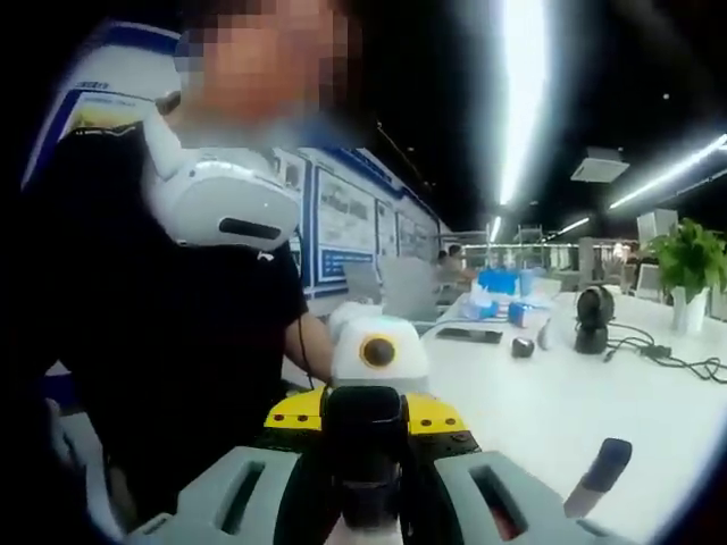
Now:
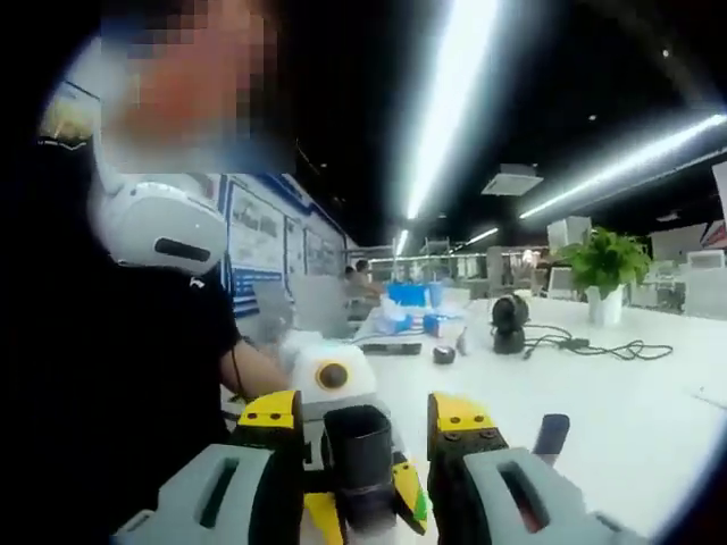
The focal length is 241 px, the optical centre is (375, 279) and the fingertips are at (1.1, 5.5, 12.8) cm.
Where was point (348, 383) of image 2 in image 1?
[395, 361]
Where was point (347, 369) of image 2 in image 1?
[394, 345]
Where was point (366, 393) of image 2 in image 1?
[417, 375]
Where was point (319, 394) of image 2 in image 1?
[363, 371]
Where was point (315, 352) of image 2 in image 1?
[364, 324]
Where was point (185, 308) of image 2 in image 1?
[252, 285]
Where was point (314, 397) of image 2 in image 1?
[357, 374]
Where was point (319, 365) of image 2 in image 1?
[365, 338]
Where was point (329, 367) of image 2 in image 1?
[375, 341]
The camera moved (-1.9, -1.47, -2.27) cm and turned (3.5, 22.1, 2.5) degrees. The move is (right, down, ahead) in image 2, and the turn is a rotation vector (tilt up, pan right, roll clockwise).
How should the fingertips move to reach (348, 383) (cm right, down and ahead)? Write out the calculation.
In image 1: (395, 361)
Lens distortion: too large to triangulate
Estimated depth ≈ 18.5 cm
Right of the camera ≈ -2.2 cm
Down from the camera ≈ 8.5 cm
Offset = (right, down, depth) − fingertips = (-2.2, 8.5, 18.5) − (1.1, 5.5, 12.8) = (-3.3, 3.0, 5.7) cm
Would closing now pinch that exact spot? no
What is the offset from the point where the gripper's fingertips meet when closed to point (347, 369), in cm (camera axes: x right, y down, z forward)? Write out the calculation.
In image 1: (394, 345)
Lens distortion: too large to triangulate
Estimated depth ≈ 18.3 cm
Right of the camera ≈ -2.3 cm
Down from the camera ≈ 7.2 cm
Offset = (right, down, depth) − fingertips = (-2.3, 7.2, 18.3) − (1.1, 5.5, 12.8) = (-3.4, 1.7, 5.5) cm
Would closing now pinch that exact spot? no
